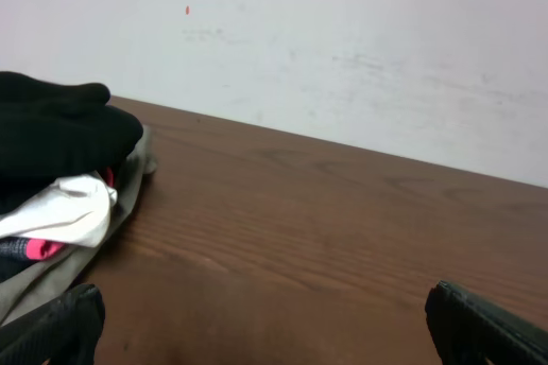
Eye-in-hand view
Along the viewing direction, how far away is the black fabric @ (22, 131)?
a. 0.623 m b. 0.219 m c. 0.370 m d. 0.130 m

b. 0.219 m

vertical distance from gripper axis to the black fabric @ (22, 131) (end-effector frame)? Report lengths in meters.

0.003 m up.

Is the black fabric @ (22, 131) right of the gripper or left of it?
a. right b. left

b. left

